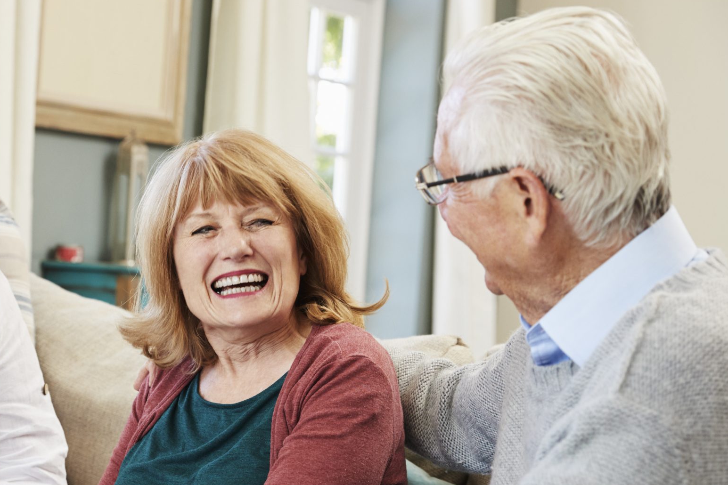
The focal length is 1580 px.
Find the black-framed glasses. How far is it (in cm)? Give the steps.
Pixel: (442, 185)
Edges: (413, 181), (561, 191)
Apparent span = sqrt((561 - 413)^2 + (191 - 181)^2) = 148 px
Actual span: about 13.3 cm
Distance from the camera = focal length * actual span / apparent span = 1580 * 13.3 / 148 = 142.0 cm
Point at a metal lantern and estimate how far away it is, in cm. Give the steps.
Pixel: (127, 198)
Edges: (120, 262), (134, 132)
Apparent span = sqrt((134 - 120)^2 + (262 - 132)^2) = 131 px
Actual span: about 29.7 cm
Distance from the camera = focal length * actual span / apparent span = 1580 * 29.7 / 131 = 358.2 cm
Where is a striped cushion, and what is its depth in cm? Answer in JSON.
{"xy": [4, 251], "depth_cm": 221.7}
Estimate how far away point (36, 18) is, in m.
3.227
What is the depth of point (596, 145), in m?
1.314
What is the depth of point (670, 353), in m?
1.248
